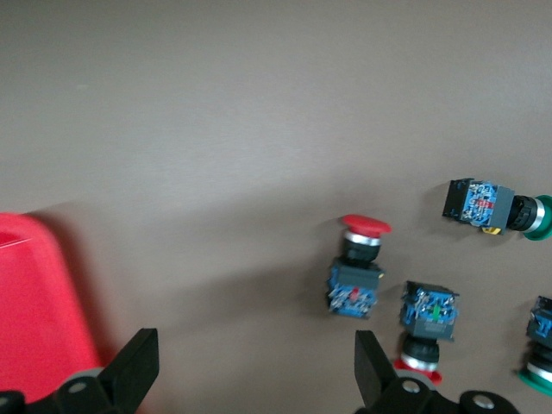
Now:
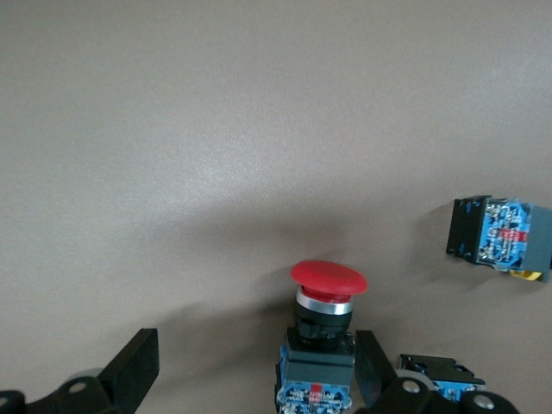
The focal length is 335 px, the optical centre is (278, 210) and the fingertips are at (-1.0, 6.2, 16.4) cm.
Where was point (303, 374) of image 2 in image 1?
[349, 280]
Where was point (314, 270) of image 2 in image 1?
[357, 219]
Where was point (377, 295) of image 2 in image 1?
[394, 241]
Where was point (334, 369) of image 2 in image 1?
[367, 279]
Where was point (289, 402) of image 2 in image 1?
[338, 298]
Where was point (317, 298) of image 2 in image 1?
[359, 235]
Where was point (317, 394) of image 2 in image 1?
[356, 294]
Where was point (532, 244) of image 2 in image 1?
[496, 210]
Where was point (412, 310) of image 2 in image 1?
[417, 252]
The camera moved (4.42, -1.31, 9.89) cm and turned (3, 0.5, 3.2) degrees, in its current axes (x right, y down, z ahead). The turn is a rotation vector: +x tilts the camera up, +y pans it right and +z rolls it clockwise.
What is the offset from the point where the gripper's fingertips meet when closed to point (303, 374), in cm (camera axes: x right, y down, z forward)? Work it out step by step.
Same point in image 1: (349, 280)
Lens distortion: small
With the camera's turn undone = (349, 280) rotated by (-3, -0.5, -3.2) degrees = (351, 294)
Disparity in y = 294 − 374 = -80 px
Pixels from centre = 294 − 210 = 84 px
Depth = (focal length × move down − pixels from centre × move ahead) / disparity = (335 × (-1.31) − 84 × 9.89) / (-80) = (-438.85 − 830.76) / (-80) = -1269.61 / (-80) = 15.9 cm
Right of the camera = (x − centre x) × depth / focal length = (303 − 278) × 15.9 / 335 = 1.2 cm
Down from the camera = (y − centre y) × depth / focal length = (374 − 210) × 15.9 / 335 = 7.8 cm
Offset = (right, down, depth) − fingertips = (1.2, 7.8, 15.9) − (-1.0, 6.2, 16.4) = (2.2, 1.6, -0.5) cm
Between the fingers? maybe
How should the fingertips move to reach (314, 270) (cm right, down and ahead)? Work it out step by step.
Same point in image 1: (357, 219)
Lens distortion: small
With the camera's turn undone = (357, 219) rotated by (-3, -0.5, -3.2) degrees = (355, 232)
Disparity in x = 355 − 314 = 41 px
Pixels from centre = 355 − 278 = 77 px
Depth = (focal length × move right − pixels from centre × move ahead) / disparity = (335 × 4.42 − 77 × 9.89) / 41 = (1480.7 − 761.53) / 41 = 719.17 / 41 = 17.5 cm
Right of the camera = (x − centre x) × depth / focal length = (314 − 278) × 17.5 / 335 = 1.9 cm
Down from the camera = (y − centre y) × depth / focal length = (270 − 210) × 17.5 / 335 = 3.1 cm
Offset = (right, down, depth) − fingertips = (1.9, 3.1, 17.5) − (-1.0, 6.2, 16.4) = (2.9, -3.1, 1.1) cm
Between the fingers? no
